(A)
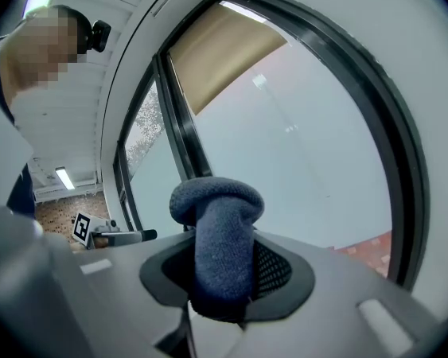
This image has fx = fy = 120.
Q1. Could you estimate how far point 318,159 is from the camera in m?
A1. 0.328 meters

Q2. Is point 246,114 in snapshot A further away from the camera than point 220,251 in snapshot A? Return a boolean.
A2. true

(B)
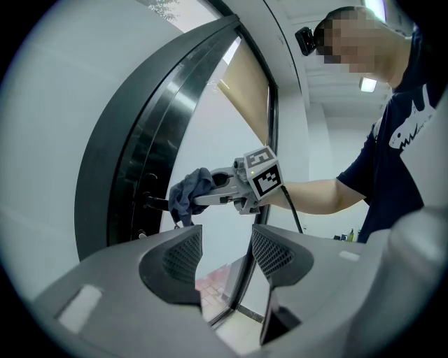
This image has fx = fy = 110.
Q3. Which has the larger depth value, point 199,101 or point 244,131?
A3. point 244,131

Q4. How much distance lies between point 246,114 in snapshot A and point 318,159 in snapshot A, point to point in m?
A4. 0.321 meters

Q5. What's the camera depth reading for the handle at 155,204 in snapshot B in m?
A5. 0.186 meters

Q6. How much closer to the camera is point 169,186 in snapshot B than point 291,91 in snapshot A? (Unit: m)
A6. 0.067 meters

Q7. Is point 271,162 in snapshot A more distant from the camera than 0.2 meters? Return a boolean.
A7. true

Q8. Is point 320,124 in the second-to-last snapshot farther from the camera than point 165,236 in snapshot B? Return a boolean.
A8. true

